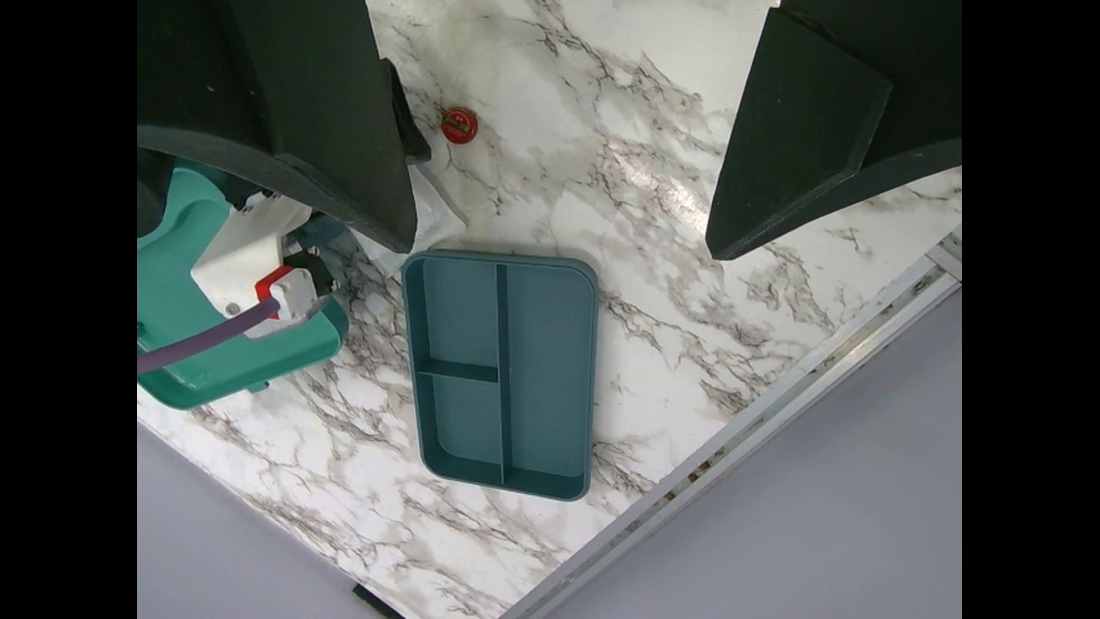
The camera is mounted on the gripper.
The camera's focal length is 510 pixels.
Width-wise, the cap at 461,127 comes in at 3 cm.
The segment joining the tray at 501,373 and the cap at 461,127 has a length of 19 cm.
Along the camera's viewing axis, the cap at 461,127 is 36 cm out.
